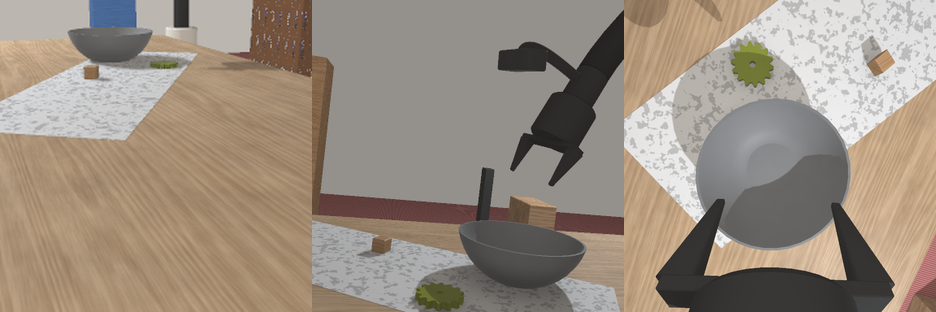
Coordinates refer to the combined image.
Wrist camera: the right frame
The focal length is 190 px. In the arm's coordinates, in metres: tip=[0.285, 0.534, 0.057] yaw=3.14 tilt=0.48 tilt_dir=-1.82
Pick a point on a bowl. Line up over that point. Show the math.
Bowl: pixel (773, 173)
Where the gripper would land: (766, 165)
Error right in the image ≈ 0.009 m
Error up in the image ≈ -0.010 m
Image right, in the arm's axes = (cos(yaw), sin(yaw)) = (cos(3.14), sin(3.14)) = (-1.000, 0.002)
Image up, in the arm's axes = (-sin(yaw), cos(yaw)) = (-0.002, -1.000)
Move = error right × image right + error up × image up = 0.009 × (-1.000, 0.002) + (-0.010) × (-0.002, -1.000) = (-0.009, 0.010) m
Goal = tip + move = (0.285, 0.534) + (-0.009, 0.010) = (0.276, 0.544) m
Distance to move = √((-0.009)² + 0.010²) = 0.013 m
Lined up before the move (within 0.02 m)? 0.013 < 0.02, so yes
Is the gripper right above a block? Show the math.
Block: pixel (881, 63)
Where the gripper would land: (766, 165)
Error right in the image ≈ 0.138 m
Error up in the image ≈ 0.133 m
Image right, in the arm's axes = (cos(yaw), sin(yaw)) = (cos(3.14), sin(3.14)) = (-1.000, 0.002)
Image up, in the arm's axes = (-sin(yaw), cos(yaw)) = (-0.002, -1.000)
Move = error right × image right + error up × image up = 0.138 × (-1.000, 0.002) + 0.133 × (-0.002, -1.000) = (-0.138, -0.133) m
Goal = tip + move = (0.285, 0.534) + (-0.138, -0.133) = (0.147, 0.401) m
Distance to move = √((-0.138)² + (-0.133)²) = 0.192 m
Lined up (within 0.02 m)? 0.192 ≥ 0.02, so no
